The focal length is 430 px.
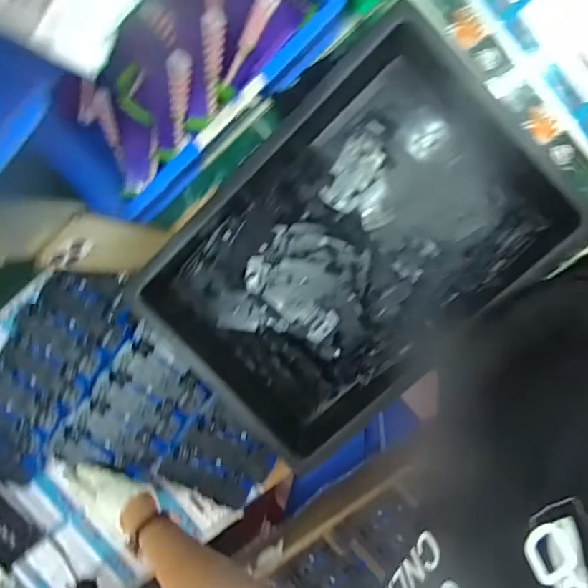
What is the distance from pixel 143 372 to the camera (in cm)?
59.7

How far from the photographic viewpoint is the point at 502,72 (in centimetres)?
51.6

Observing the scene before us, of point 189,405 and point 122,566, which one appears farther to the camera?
point 122,566

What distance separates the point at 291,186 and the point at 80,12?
1.224 feet

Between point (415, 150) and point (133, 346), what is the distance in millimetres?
445

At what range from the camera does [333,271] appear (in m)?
0.517

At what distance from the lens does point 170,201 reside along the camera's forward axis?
1.805 feet

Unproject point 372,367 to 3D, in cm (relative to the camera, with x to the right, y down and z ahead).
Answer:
(10.1, 9.4, 55.2)

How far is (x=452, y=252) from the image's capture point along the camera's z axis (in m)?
0.538

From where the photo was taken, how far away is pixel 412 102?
0.523 metres

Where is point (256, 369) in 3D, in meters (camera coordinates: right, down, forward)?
(-0.051, 0.106, 0.607)

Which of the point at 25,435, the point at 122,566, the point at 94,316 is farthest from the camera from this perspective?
the point at 122,566

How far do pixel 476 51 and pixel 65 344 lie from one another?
649mm

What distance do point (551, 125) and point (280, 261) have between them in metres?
0.365

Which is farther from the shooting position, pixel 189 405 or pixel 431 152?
pixel 189 405

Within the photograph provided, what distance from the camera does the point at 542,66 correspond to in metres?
0.509

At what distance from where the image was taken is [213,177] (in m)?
0.589

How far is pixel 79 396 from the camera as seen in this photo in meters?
0.625

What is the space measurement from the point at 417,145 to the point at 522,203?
147 mm

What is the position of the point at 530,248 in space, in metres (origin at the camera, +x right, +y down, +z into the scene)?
(0.280, -0.054, 0.502)

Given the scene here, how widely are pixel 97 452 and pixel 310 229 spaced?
1.438ft

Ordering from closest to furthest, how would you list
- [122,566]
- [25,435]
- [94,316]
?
[94,316] → [25,435] → [122,566]
